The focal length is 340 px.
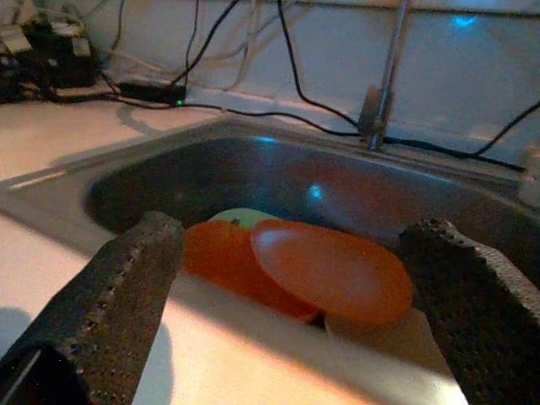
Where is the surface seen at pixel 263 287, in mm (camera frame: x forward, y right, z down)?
(398, -6, 105)

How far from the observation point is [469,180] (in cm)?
44.6

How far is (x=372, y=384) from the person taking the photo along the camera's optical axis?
162 mm

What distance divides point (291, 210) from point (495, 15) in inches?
15.25

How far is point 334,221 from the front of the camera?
1.785 ft

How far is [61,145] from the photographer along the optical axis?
435 millimetres

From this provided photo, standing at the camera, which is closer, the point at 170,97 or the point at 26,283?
the point at 26,283

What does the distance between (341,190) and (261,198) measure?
0.447ft

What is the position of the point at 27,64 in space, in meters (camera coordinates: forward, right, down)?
(0.715, -0.510, -0.283)

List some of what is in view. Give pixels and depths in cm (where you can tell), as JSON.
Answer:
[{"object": "steel sink", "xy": [211, 173]}, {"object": "faucet", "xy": [380, 94], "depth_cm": 49.2}, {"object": "orange plate", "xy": [333, 269]}]

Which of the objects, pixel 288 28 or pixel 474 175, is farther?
pixel 288 28

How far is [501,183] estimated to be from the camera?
0.442 metres

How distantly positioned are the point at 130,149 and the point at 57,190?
12.9cm

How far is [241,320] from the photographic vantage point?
0.631 ft

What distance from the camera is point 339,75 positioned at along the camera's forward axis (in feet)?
1.814

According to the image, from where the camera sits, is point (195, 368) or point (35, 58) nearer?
point (195, 368)

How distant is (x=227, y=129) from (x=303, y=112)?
0.472 ft

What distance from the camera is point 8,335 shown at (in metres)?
0.179
